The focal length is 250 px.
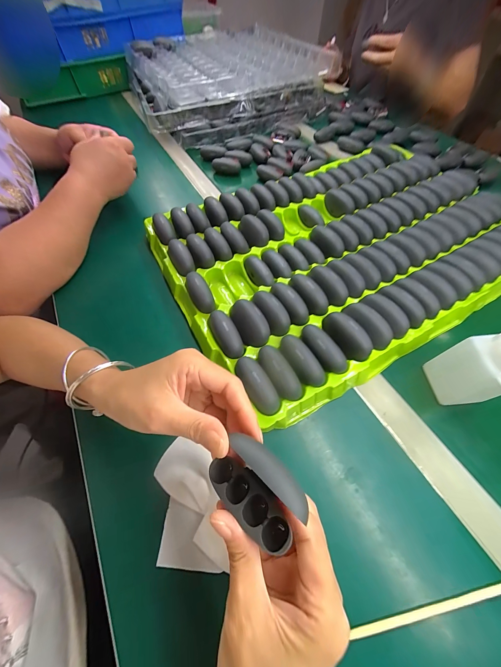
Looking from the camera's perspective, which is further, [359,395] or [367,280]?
[367,280]

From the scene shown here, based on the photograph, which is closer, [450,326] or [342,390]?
[342,390]

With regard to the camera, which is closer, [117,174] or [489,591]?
[489,591]

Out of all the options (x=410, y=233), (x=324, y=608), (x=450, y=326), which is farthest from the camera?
(x=410, y=233)

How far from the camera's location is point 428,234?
39.3 cm

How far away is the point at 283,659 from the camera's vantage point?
0.412 feet

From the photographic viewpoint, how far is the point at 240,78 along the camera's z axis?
0.563 metres

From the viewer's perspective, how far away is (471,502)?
235 mm

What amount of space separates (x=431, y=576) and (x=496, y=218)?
1.637ft

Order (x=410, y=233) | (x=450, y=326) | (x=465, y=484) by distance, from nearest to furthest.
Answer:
(x=465, y=484) < (x=450, y=326) < (x=410, y=233)

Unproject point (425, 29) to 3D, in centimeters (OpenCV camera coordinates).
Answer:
(45.3, -78.9, 63.8)

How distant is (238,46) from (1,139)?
0.652 metres

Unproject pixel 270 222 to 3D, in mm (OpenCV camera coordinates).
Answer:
(31, -178, 394)

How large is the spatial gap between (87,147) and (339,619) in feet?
1.930

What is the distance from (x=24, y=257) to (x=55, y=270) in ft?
0.116

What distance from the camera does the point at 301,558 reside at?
0.472ft

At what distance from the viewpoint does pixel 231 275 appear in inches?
15.05

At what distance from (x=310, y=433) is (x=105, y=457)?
233mm

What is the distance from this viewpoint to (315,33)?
1.341m

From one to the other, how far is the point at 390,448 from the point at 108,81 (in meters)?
1.235

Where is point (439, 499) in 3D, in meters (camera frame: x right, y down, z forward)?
(0.183, 0.161, 0.238)

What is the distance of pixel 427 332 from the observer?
0.312 m

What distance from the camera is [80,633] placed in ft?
0.938
